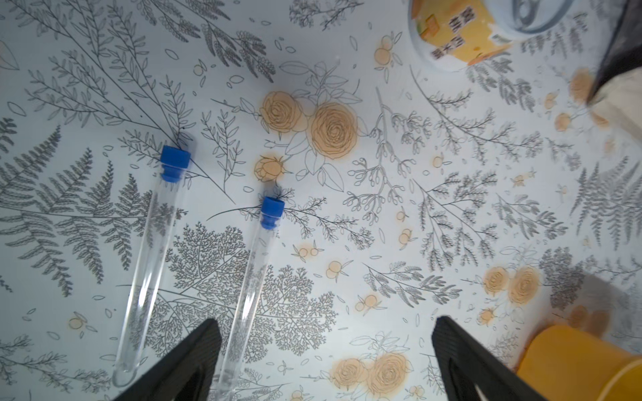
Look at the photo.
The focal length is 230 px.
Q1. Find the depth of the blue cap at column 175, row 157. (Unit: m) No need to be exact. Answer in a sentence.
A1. It's about 0.14 meters away.

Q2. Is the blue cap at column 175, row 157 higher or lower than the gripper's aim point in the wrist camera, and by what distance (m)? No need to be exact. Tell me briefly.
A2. Estimate: 0.05 meters up.

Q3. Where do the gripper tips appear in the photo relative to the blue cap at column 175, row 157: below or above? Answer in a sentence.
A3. The gripper tips appear below the blue cap at column 175, row 157 in the photo.

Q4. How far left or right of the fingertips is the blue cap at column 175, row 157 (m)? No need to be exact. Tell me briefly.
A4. Looks like 0.09 meters left.

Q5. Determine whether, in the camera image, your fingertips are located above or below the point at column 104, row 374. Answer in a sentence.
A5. In the camera image, the fingertips are above the point at column 104, row 374.

